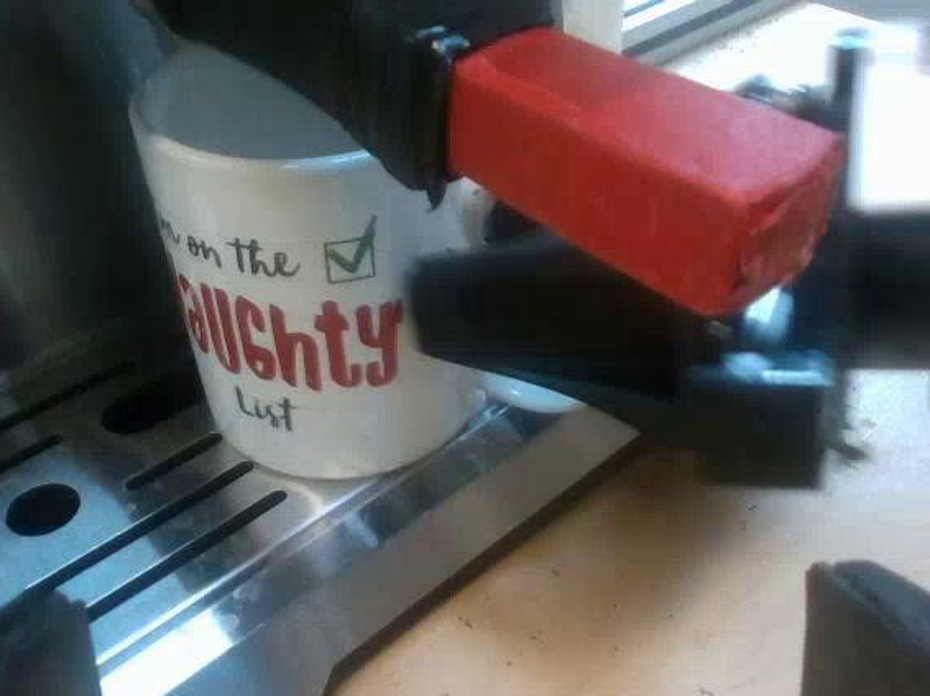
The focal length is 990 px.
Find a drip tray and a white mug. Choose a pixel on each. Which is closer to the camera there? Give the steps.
Drip tray: pixel (230, 578), depth ≈ 24.4 cm
White mug: pixel (293, 238), depth ≈ 21.6 cm
Compare the depths: 21.6 < 24.4
Closer to the camera: white mug
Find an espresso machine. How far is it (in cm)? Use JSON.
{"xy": [55, 455], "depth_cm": 27.6}
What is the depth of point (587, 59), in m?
0.129
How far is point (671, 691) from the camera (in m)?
0.277
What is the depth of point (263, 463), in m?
0.268
